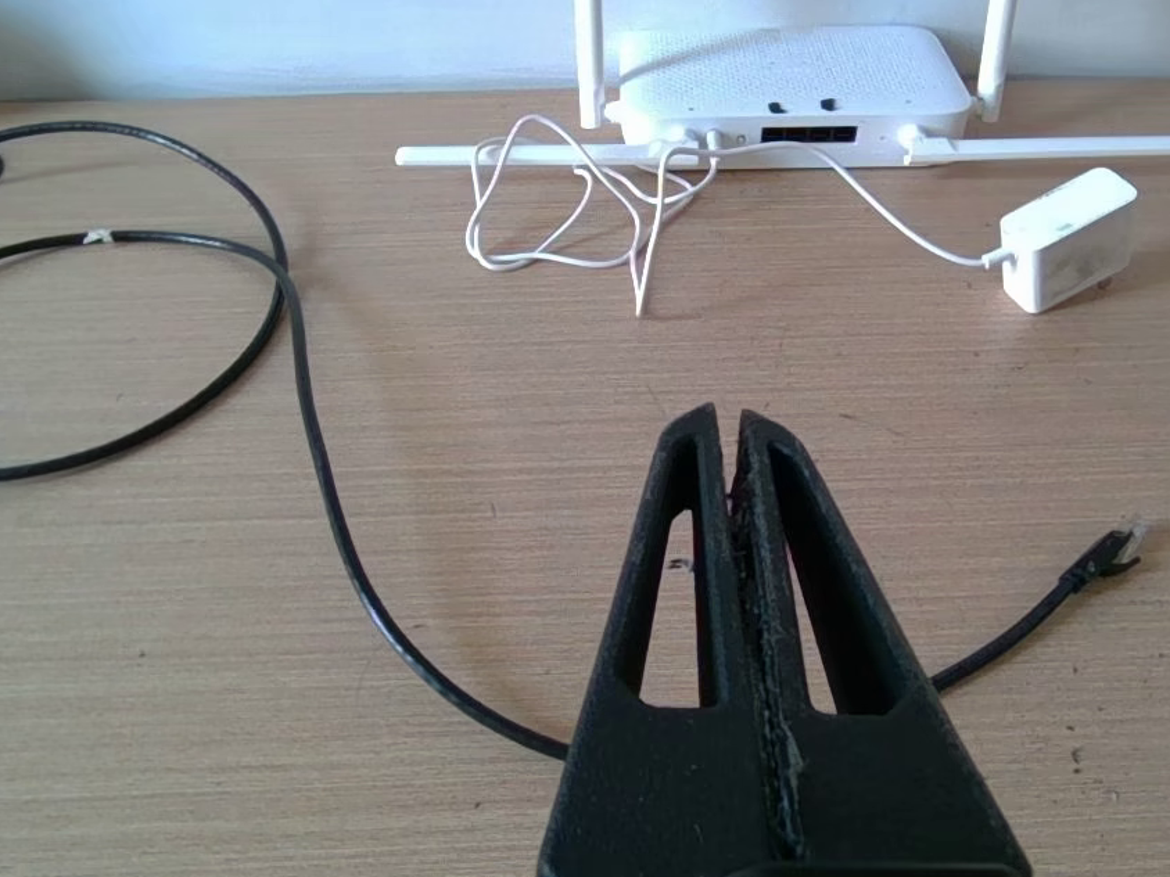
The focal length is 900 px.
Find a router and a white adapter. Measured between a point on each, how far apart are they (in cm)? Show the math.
Router: pixel (792, 83), depth ≈ 50.9 cm
White adapter: pixel (1069, 237), depth ≈ 41.0 cm
Gap in the image plane ≈ 16.0 cm
Depth gap = 50.9 − 41.0 = 9.9 cm
Straight-line distance = √(gap in the image plane² + depth gap²) = √(16.0² + 9.9²) = 18.8 cm
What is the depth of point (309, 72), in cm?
60.9
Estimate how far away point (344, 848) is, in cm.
27.3
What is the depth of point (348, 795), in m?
0.28
